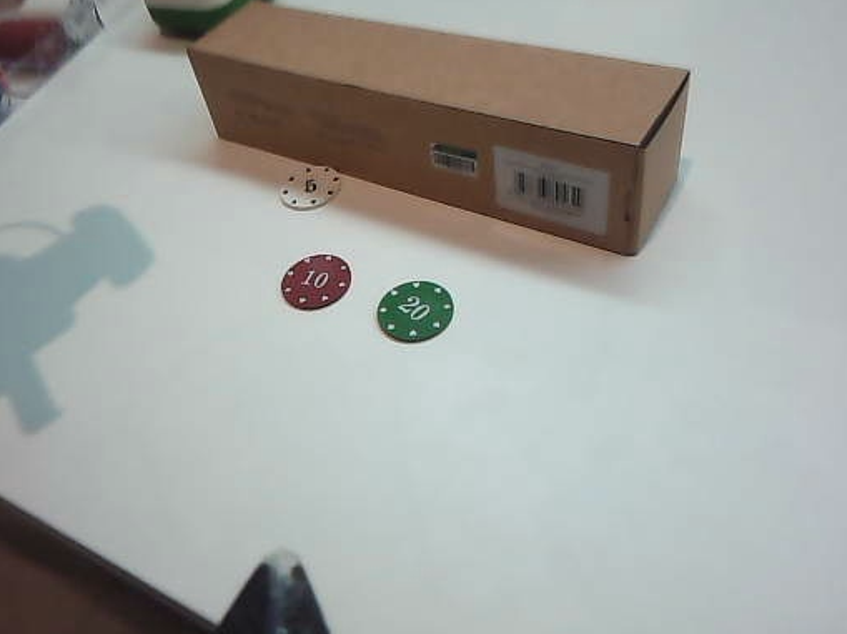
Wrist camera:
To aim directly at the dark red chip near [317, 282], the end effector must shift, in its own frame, down.
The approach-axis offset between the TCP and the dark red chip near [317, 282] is 28 cm.
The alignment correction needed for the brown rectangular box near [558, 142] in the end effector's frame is 10 cm to the right and 5 cm down.
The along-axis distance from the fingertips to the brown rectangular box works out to 27 cm.
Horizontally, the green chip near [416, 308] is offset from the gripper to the right.
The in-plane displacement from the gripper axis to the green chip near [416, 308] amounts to 4 cm to the right and 13 cm down.
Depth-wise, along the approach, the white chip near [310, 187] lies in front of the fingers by 36 cm.
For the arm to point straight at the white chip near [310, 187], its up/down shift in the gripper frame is 12 cm down.
